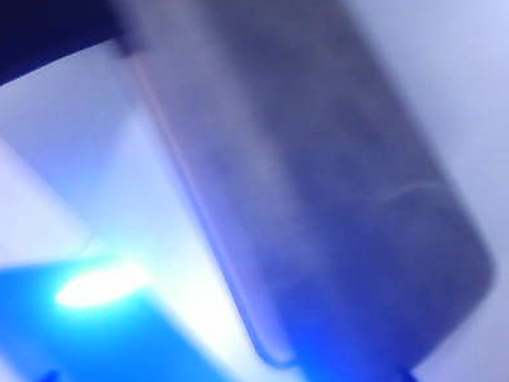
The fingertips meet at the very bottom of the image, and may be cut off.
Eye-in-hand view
Is the gripper more to the left than the case at pixel (384, 262) is? Format: JSON
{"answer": true}
How far in the gripper's pointing direction does the case at pixel (384, 262) lie beyond the fingertips, in centimeters? Format: JSON
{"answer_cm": 6.1}
